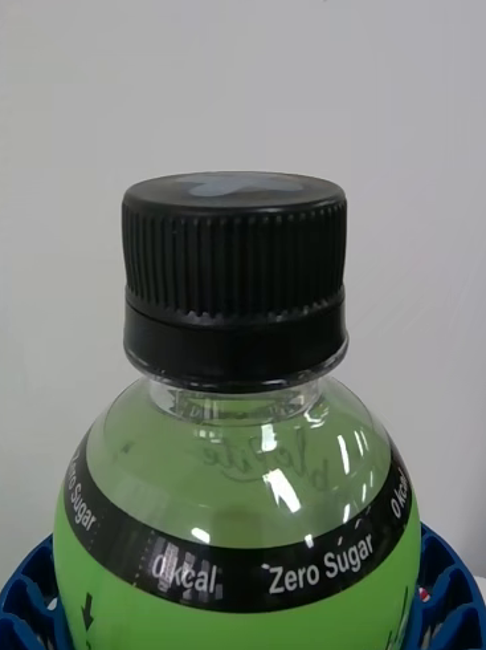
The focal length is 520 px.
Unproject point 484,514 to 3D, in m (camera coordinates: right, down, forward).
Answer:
(0.284, 0.223, 0.603)

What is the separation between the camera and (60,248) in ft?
0.663

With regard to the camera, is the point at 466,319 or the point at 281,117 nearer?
the point at 281,117

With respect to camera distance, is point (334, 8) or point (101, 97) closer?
point (101, 97)

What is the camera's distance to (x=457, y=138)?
371 mm

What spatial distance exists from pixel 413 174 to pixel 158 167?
0.195 m

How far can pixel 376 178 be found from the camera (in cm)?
32.3

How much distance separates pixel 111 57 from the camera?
0.205 metres

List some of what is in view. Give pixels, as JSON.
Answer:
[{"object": "green bottle", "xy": [239, 551]}]

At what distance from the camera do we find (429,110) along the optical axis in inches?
13.53

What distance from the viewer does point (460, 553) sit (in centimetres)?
59.9

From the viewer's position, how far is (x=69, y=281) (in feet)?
0.677

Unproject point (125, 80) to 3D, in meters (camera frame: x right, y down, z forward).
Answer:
(-0.047, -0.097, 0.209)

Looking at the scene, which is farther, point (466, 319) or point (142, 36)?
point (466, 319)

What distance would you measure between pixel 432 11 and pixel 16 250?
29.2 centimetres

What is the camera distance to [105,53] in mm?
203

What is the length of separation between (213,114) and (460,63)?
21.3 centimetres

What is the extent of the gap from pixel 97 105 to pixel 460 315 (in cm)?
33.2
